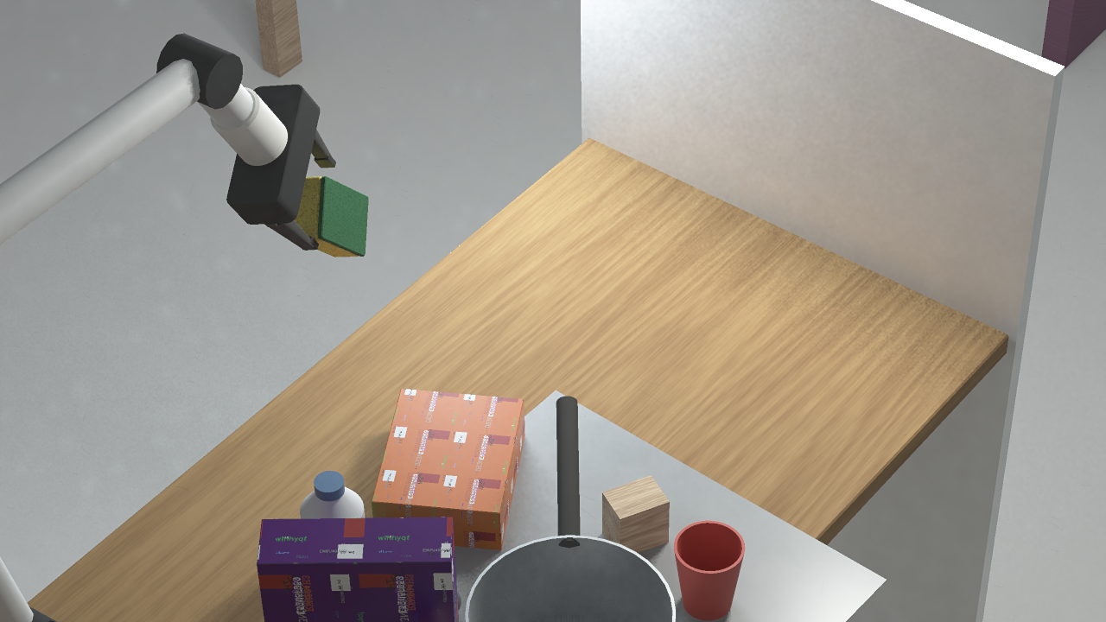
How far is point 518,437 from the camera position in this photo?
2.738 m

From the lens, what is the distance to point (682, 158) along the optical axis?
3084mm

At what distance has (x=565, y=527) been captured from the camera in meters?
2.536

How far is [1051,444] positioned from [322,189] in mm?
1716

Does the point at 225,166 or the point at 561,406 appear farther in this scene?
the point at 225,166

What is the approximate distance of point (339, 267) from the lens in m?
4.299

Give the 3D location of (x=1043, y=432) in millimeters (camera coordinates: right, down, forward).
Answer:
(756, 187, 3991)

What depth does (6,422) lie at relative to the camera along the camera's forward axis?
13.254ft

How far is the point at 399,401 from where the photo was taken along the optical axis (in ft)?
9.038

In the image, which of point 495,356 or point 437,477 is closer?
point 437,477

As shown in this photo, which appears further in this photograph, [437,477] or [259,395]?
[259,395]

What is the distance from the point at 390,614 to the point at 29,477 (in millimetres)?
1659

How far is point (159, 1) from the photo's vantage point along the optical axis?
486.4cm

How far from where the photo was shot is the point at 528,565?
8.333 ft

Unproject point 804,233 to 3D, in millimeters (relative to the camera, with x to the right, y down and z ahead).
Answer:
(294, -90, 3021)

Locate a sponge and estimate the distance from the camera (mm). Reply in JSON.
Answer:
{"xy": [333, 217], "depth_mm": 2628}

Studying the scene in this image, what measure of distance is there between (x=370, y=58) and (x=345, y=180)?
0.351 m

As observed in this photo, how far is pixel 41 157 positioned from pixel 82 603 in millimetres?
568

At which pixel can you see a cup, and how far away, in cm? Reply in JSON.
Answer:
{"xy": [708, 568], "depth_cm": 261.7}
